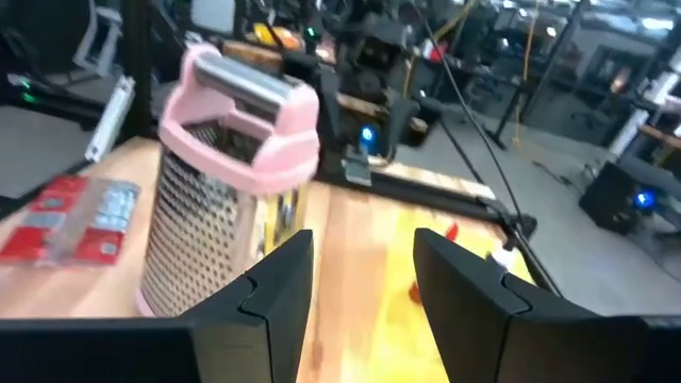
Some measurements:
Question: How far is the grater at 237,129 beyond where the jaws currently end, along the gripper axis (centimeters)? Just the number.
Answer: 21.2

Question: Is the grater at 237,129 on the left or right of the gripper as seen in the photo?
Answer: left

